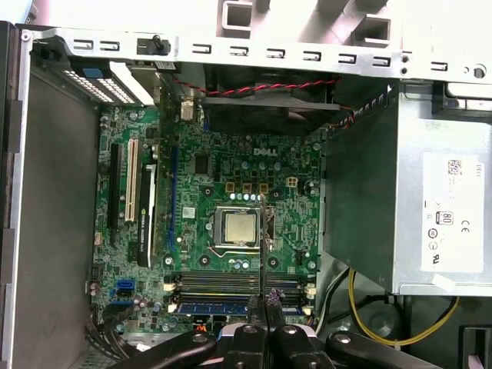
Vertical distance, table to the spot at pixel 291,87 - 6.2 in
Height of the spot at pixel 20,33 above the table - 6.3 in
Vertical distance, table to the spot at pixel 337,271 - 0.0 in
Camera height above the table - 13.6 in
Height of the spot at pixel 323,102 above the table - 5.9 in
